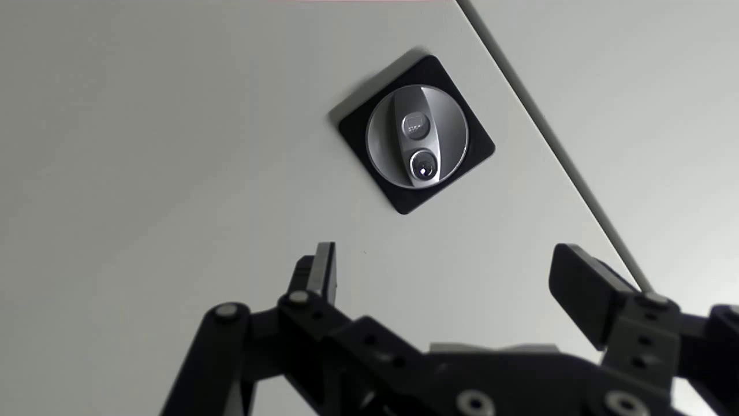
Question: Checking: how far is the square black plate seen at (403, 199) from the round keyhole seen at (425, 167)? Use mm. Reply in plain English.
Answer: From the square black plate seen at (403, 199) to the round keyhole seen at (425, 167) it is 31 mm.

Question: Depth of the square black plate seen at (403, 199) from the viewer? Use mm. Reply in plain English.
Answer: The square black plate seen at (403, 199) is at a depth of 299 mm.

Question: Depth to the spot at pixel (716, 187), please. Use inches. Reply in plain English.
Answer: Measured from the camera, the spot at pixel (716, 187) is 11.8 in away.

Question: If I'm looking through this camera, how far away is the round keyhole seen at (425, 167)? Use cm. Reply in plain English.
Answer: The depth of the round keyhole seen at (425, 167) is 28.2 cm.

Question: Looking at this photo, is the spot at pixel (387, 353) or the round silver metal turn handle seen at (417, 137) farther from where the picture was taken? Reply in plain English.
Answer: Out of the spot at pixel (387, 353) and the round silver metal turn handle seen at (417, 137), the one further from the camera is the round silver metal turn handle seen at (417, 137).

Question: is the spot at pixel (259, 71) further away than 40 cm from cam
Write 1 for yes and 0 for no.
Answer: 0

